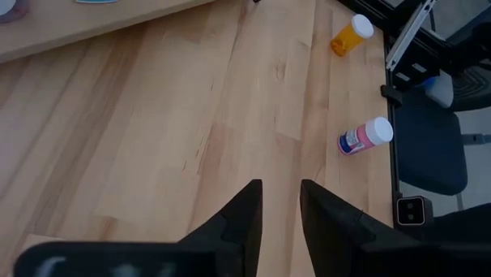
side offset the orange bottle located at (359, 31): right by 6.2 inches
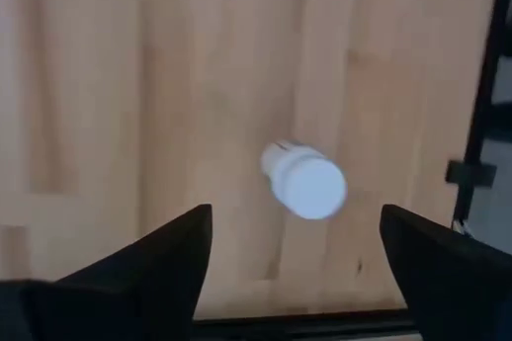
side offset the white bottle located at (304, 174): right by 0.5 inches
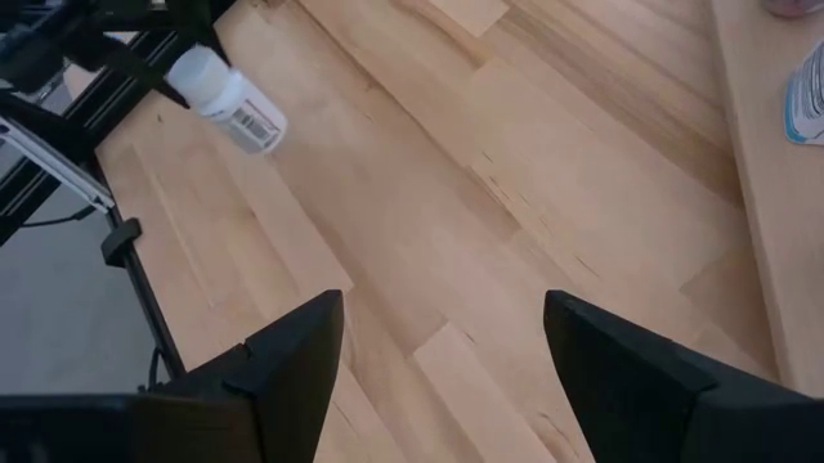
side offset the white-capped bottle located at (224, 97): left by 6.3 inches
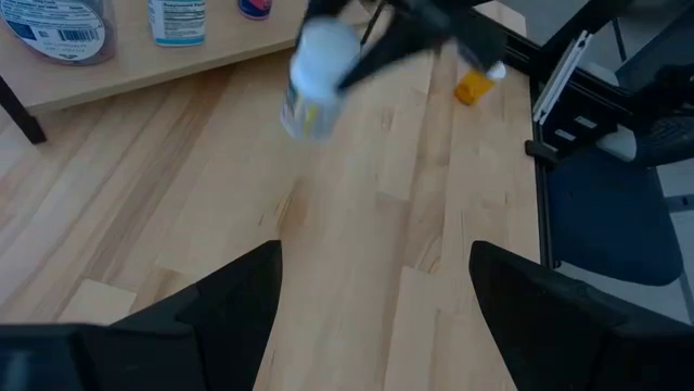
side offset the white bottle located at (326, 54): left by 1.0 inches
